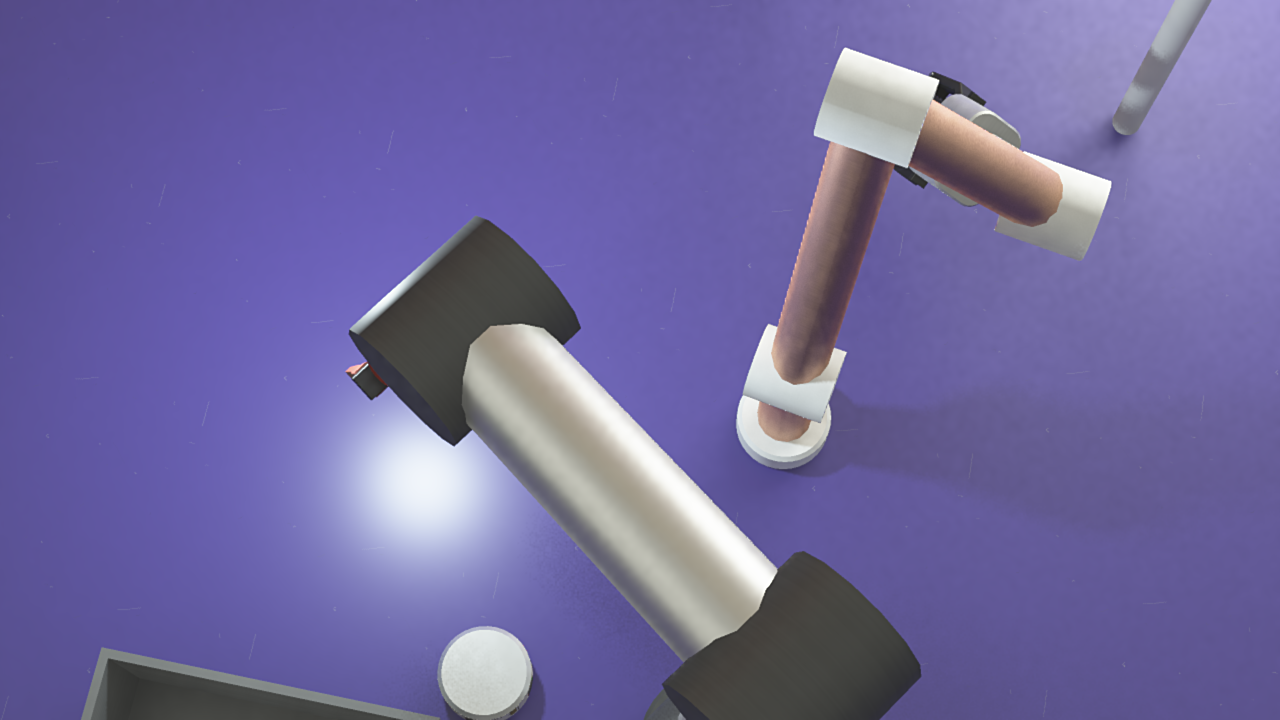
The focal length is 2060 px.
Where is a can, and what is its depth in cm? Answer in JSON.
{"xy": [485, 674], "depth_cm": 185.4}
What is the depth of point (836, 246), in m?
1.598
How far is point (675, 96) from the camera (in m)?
2.060
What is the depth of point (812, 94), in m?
2.061
